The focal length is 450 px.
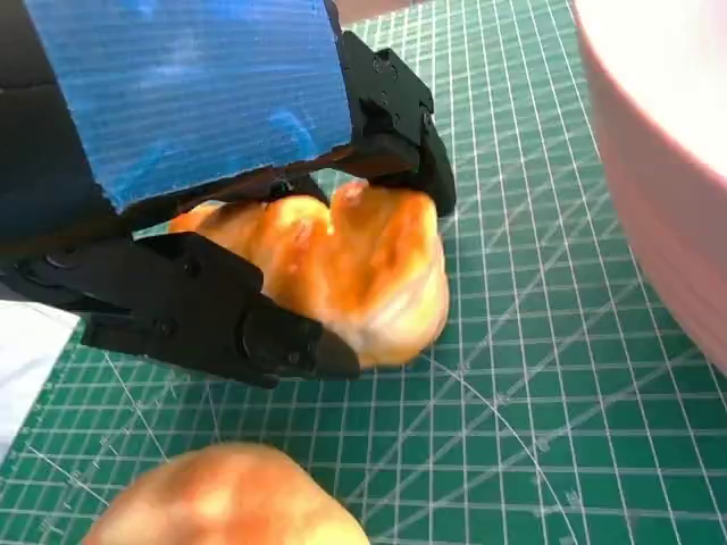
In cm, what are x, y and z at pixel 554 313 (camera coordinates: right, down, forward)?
(6.2, 1.2, 14.2)

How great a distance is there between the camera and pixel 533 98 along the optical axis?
208 mm

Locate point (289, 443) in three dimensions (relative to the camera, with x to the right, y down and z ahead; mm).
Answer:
(-24, 55, 144)

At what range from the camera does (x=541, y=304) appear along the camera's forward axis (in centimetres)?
14.6

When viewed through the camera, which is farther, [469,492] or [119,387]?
[119,387]

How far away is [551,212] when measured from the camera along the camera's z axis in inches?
6.54

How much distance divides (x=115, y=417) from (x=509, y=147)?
0.647 ft

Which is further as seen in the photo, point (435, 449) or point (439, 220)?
point (439, 220)

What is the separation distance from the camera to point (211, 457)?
0.108m

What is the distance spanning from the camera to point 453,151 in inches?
8.02

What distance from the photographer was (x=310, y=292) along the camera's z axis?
0.128 m

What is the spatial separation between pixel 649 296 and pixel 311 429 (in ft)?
0.373

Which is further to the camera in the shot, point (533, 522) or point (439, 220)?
point (439, 220)

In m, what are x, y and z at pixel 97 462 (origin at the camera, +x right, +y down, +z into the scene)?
(-0.098, 0.069, 0.163)

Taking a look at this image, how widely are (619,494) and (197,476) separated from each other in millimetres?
102

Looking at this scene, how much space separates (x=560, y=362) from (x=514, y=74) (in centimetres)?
15.8

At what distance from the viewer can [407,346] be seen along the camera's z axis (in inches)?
5.16

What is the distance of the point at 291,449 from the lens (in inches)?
5.63

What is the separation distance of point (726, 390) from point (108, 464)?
0.647ft

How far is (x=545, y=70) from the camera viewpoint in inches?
8.57

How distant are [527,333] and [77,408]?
0.179m
